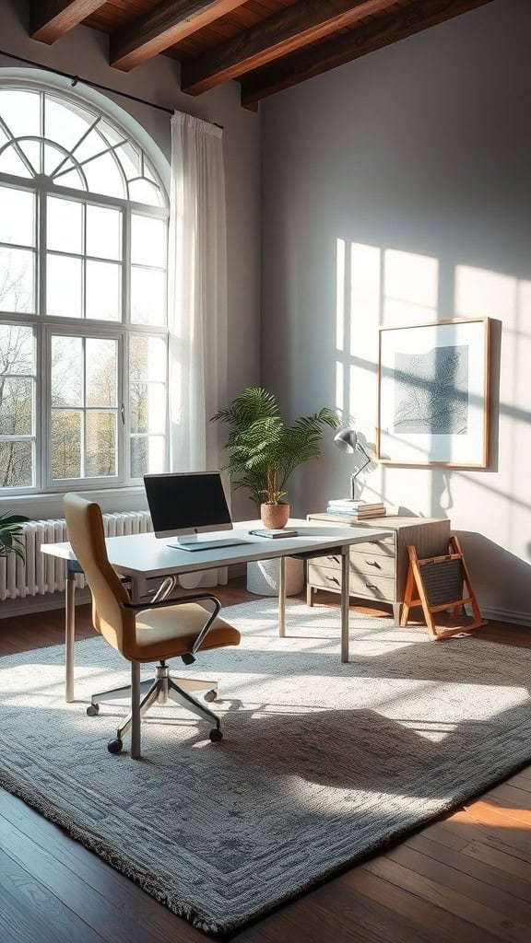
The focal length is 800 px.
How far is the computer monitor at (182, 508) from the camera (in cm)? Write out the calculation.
Opposite edges: (147, 504), (227, 504)
Actual size ≈ 35.8 cm
Size in the image = 227 - 147 = 80 px
Distance = focal length · actual size / size in the image = 800 · 35.8 / 80 = 358.0 cm
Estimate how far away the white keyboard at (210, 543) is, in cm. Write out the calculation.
Opposite edges: (167, 547), (252, 542)
Actual size ≈ 38.4 cm
Size in the image = √((252 - 167)² + (547 - 542)²) = 85 px
Distance = focal length · actual size / size in the image = 800 · 38.4 / 85 = 361.4 cm
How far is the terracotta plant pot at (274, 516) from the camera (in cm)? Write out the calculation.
Opposite edges: (260, 516), (289, 516)
Actual size ≈ 14.7 cm
Size in the image = 289 - 260 = 29 px
Distance = focal length · actual size / size in the image = 800 · 14.7 / 29 = 405.5 cm
